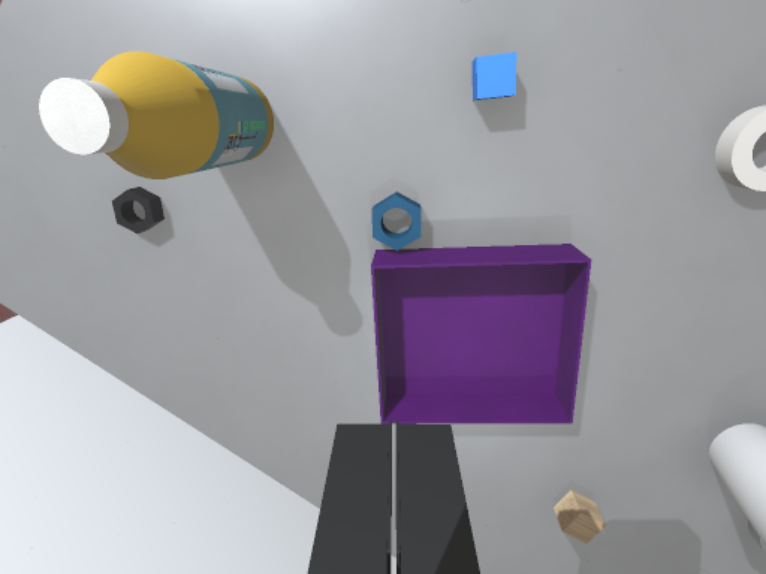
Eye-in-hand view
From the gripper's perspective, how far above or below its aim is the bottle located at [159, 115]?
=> up by 3.0 inches
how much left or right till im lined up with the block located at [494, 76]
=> right by 2.7 inches
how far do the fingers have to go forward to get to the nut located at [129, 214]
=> roughly 11.1 inches
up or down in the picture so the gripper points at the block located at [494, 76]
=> up
